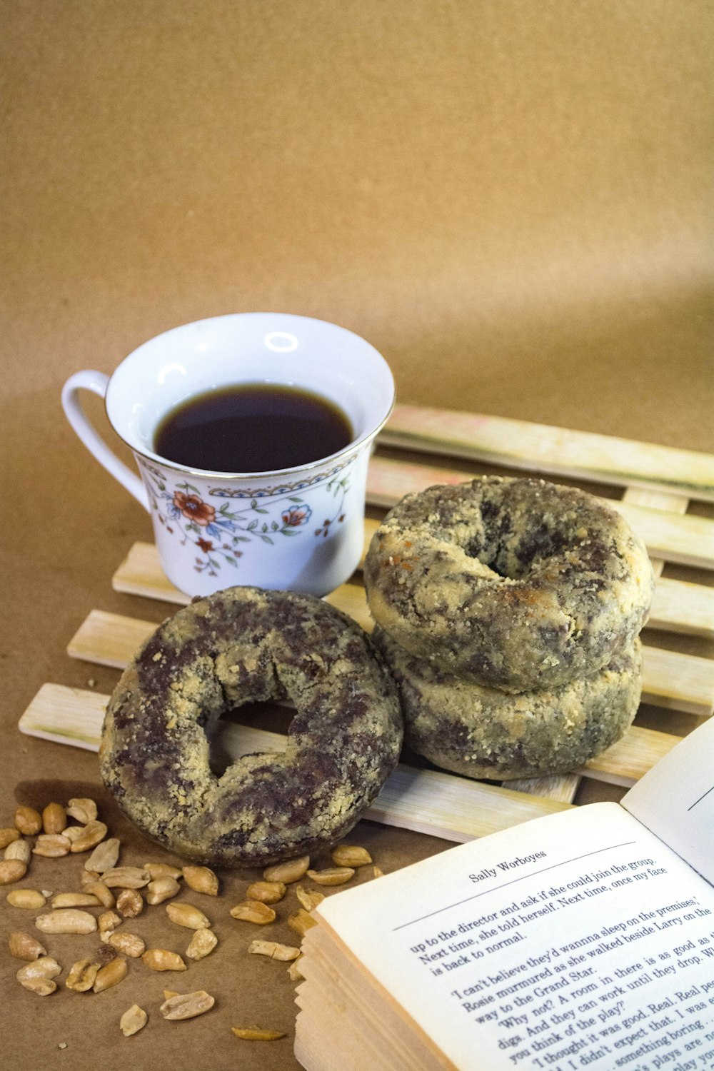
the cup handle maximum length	4.9 centimeters
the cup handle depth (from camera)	50.8 centimeters
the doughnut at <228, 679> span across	8.1 centimeters
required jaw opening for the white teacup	8.6 centimeters
